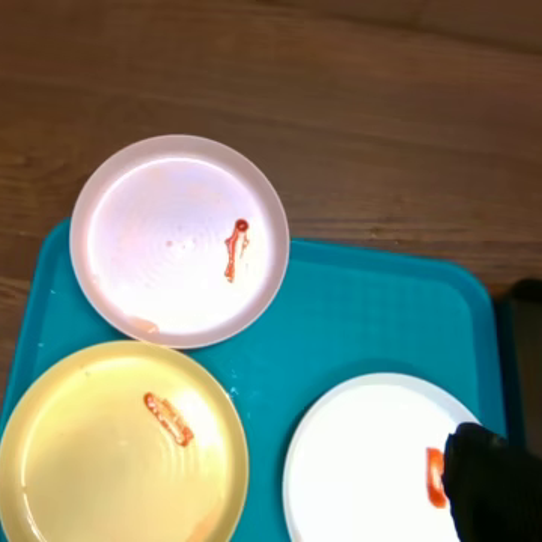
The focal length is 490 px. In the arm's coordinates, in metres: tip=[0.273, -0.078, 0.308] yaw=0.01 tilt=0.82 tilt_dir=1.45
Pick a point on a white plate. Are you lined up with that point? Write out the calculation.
White plate: pixel (172, 190)
Spot straight below the gripper: (152, 450)
Offset right in the picture ≈ 0.006 m
Offset up in the picture ≈ 0.218 m
Picture right, in the arm's axes = (cos(yaw), sin(yaw)) = (cos(0.01), sin(0.01)) = (1.000, 0.010)
Picture up, in the arm's axes = (-sin(yaw), cos(yaw)) = (-0.010, 1.000)
Move = offset right × picture right + offset up × picture up = 0.006 × (1.000, 0.010) + 0.218 × (-0.010, 1.000) = (0.004, 0.218) m
Target = tip + move = (0.273, -0.078) + (0.004, 0.218) = (0.277, 0.140) m
Length of the move = √(0.004² + 0.218²) = 0.218 m
Lined up (within 0.02 m)? 0.218 ≥ 0.02, so no
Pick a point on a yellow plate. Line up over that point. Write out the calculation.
Yellow plate: pixel (109, 476)
Spot straight below the gripper: (152, 450)
Offset right in the picture ≈ -0.032 m
Offset up in the picture ≈ -0.019 m
Picture right, in the arm's axes = (cos(yaw), sin(yaw)) = (cos(0.01), sin(0.01)) = (1.000, 0.010)
Picture up, in the arm's axes = (-sin(yaw), cos(yaw)) = (-0.010, 1.000)
Move = offset right × picture right + offset up × picture up = -0.032 × (1.000, 0.010) + (-0.019) × (-0.010, 1.000) = (-0.032, -0.019) m
Target = tip + move = (0.273, -0.078) + (-0.032, -0.019) = (0.241, -0.097) m
Length of the move = √((-0.032)² + (-0.019)²) = 0.037 m
Lined up before moving (within 0.02 m)? 0.037 ≥ 0.02, so no
